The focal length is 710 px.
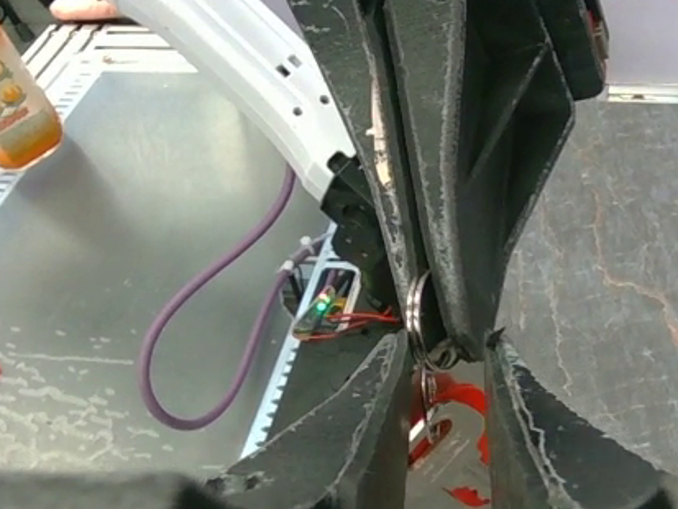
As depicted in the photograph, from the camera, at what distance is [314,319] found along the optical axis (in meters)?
0.543

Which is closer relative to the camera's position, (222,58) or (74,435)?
(222,58)

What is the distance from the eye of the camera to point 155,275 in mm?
624

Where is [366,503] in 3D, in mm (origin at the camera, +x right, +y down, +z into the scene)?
(3, 26, 75)

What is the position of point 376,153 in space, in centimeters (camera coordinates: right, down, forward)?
(0.9, -2.2, 15.6)

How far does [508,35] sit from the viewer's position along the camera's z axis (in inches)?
6.67

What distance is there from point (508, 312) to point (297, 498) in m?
0.462

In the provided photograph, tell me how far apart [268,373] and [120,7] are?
0.858 feet

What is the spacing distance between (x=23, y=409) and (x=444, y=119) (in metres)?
0.513

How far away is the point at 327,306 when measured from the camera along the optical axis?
551 millimetres

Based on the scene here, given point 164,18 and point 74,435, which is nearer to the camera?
point 164,18

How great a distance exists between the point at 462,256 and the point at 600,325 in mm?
374

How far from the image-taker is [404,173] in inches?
6.06

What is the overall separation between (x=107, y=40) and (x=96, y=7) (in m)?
0.055

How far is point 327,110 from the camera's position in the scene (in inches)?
17.18

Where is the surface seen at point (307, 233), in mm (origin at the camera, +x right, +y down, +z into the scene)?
(-23, -17, 610)

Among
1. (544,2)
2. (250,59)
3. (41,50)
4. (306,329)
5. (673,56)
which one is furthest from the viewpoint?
(41,50)

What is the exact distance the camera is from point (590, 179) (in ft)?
1.878

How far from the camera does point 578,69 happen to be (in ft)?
0.591

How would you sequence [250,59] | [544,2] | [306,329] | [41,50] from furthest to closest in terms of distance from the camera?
[41,50]
[306,329]
[250,59]
[544,2]

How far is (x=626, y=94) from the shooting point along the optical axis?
62.9cm

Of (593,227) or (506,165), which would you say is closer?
(506,165)

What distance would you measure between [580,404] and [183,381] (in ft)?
0.948
